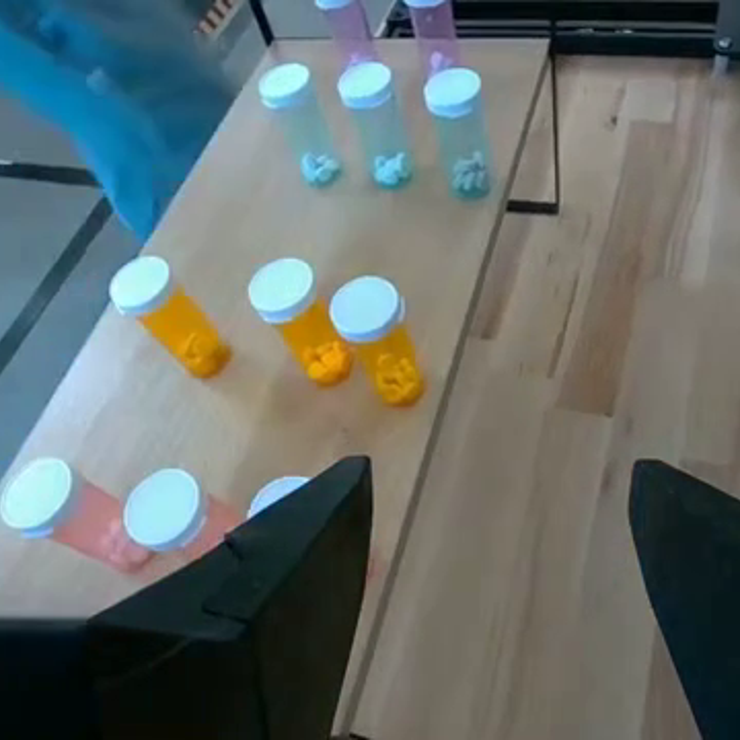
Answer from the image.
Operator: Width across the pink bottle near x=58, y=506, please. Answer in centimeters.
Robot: Around 2.2 centimeters across.
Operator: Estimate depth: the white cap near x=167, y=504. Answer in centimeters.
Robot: Estimated at 22.1 centimeters.
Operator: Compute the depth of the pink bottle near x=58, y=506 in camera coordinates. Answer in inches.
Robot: Its depth is about 8.9 inches.
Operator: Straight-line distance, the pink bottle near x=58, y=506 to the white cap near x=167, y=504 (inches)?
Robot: Around 1.6 inches, point to point.
